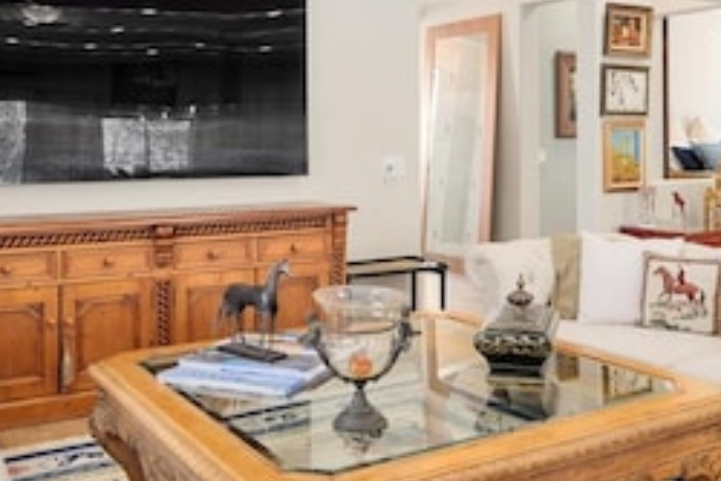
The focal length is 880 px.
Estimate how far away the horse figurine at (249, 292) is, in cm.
269.5
